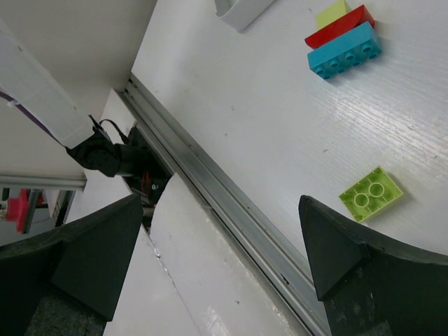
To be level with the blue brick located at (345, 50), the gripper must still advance 0.176 m.
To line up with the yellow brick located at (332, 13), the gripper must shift right.
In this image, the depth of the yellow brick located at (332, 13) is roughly 0.279 m.
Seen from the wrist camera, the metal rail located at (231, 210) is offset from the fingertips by 0.007 m right.
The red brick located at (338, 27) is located 0.231 m from the end effector's fingertips.
